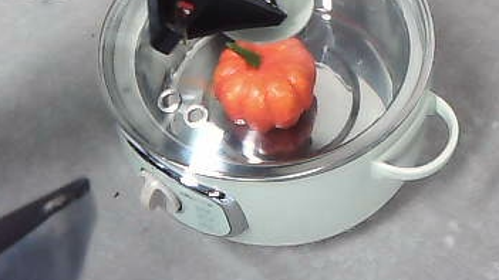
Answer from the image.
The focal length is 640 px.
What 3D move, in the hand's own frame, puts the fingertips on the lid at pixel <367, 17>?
Right 4.0 cm, down 7.9 cm, forward 40.1 cm.
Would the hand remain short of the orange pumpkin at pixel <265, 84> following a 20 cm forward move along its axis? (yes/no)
Yes.
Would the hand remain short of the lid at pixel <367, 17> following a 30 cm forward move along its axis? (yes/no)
Yes.
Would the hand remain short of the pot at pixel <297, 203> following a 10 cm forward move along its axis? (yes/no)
Yes.
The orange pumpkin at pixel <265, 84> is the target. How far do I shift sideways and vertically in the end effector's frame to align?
Left 4.1 cm, down 11.1 cm.
